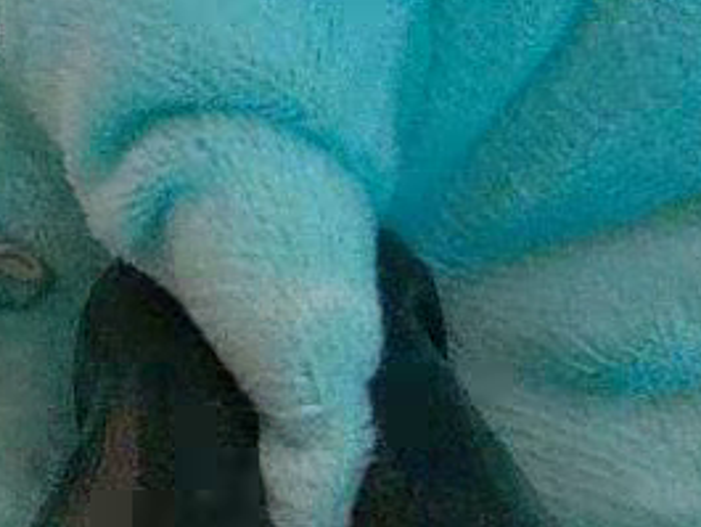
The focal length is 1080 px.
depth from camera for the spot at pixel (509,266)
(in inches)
3.9 inches or so.
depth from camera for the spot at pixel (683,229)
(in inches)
3.8 inches or so.
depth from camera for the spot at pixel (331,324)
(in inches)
2.6 inches or so.
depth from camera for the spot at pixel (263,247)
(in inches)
2.6 inches or so.
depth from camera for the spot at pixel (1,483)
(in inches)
3.5 inches or so.
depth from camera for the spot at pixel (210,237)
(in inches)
2.6 inches or so.
